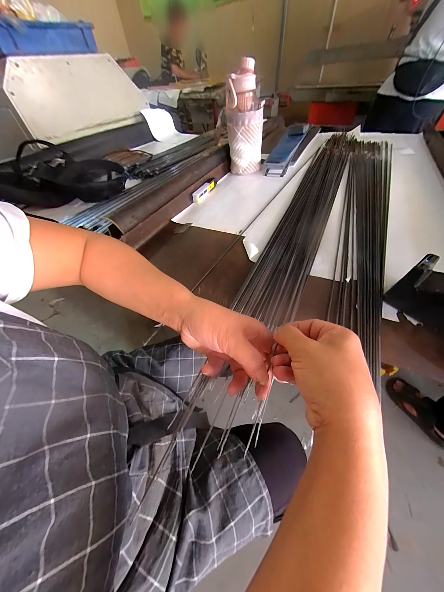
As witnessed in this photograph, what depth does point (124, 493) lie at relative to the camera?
20.7cm

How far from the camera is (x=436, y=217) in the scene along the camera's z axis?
60.3 centimetres

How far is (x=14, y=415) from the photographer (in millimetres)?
159

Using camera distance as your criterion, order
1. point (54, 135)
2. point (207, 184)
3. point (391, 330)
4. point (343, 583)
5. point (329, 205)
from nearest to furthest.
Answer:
point (343, 583) → point (391, 330) → point (329, 205) → point (207, 184) → point (54, 135)

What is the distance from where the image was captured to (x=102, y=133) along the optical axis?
3.089ft

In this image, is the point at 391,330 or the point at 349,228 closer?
the point at 391,330

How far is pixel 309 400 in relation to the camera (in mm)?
150

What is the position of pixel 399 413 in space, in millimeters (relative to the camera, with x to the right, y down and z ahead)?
(777, 512, 881)

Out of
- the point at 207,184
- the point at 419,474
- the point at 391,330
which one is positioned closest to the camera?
the point at 391,330

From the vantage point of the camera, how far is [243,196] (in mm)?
571

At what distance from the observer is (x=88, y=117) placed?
3.186 ft

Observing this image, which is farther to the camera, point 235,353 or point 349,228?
point 349,228

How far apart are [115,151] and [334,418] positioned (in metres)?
1.250

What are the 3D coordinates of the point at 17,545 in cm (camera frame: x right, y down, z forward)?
(-12.3, 15.0, 12.1)

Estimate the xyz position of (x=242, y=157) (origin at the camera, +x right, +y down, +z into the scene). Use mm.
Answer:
(66, -435, 633)

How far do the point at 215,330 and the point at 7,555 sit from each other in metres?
0.184

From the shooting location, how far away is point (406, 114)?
1.201m

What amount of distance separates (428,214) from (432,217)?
0.012m

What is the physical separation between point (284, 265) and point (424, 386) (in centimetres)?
111.1

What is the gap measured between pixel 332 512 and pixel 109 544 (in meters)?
0.188

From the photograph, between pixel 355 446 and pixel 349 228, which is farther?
pixel 349 228

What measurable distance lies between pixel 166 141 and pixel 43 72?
1.846ft

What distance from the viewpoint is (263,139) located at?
2.866 feet
